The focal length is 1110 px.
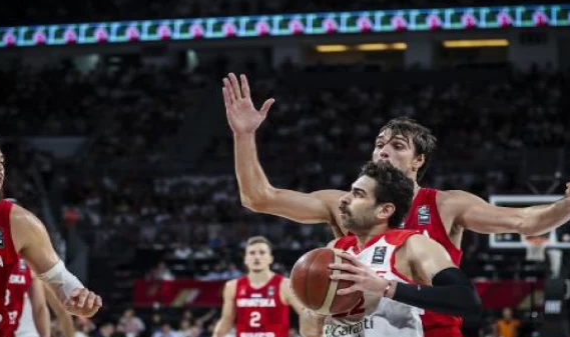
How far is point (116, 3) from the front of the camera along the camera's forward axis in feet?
128

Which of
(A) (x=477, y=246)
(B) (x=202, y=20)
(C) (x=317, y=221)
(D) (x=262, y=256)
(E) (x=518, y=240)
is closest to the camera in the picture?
(C) (x=317, y=221)

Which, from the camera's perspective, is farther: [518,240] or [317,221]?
[518,240]

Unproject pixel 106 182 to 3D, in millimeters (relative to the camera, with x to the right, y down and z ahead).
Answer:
(-4949, 389, 30692)

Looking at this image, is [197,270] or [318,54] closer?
[197,270]

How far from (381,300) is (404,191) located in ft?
1.92

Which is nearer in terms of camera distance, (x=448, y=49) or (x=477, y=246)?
(x=477, y=246)

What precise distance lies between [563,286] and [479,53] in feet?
74.8

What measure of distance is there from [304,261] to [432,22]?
3060cm

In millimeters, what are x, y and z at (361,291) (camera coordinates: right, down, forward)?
(313, 507, 4575)

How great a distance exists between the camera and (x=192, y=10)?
3736cm

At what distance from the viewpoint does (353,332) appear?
497 cm

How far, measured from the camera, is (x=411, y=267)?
4.95 m

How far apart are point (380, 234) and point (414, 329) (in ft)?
1.54

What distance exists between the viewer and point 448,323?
5786mm

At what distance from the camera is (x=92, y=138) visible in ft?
112

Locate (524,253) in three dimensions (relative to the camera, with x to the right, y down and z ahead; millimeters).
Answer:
(5118, 1820, 23789)

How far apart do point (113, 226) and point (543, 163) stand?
1096 cm

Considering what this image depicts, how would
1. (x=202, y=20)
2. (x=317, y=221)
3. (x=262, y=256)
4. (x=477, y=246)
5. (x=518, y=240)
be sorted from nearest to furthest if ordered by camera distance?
1. (x=317, y=221)
2. (x=262, y=256)
3. (x=518, y=240)
4. (x=477, y=246)
5. (x=202, y=20)

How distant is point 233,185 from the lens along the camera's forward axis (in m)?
30.0

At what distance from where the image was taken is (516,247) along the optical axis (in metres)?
20.1

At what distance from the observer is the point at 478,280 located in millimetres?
22482

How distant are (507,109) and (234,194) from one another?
8.36 meters
